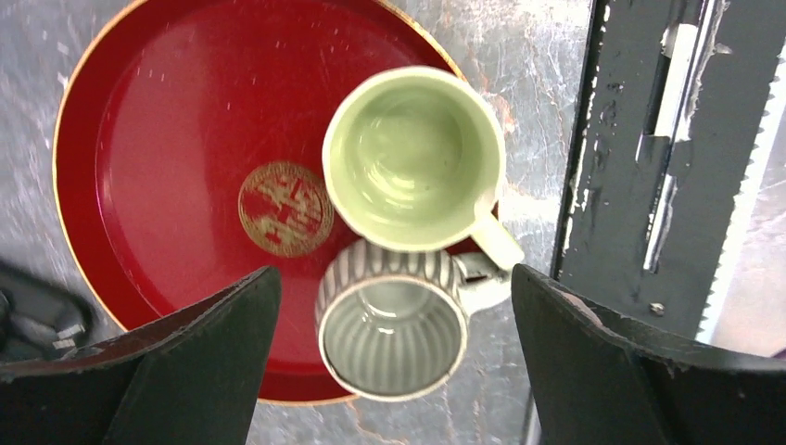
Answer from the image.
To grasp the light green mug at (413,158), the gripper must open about 87 mm.
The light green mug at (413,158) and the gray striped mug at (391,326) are 125 mm apart.
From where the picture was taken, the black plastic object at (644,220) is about 287 mm away.
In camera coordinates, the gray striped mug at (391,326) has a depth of 299 mm.
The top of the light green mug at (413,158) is 91 mm above the table.
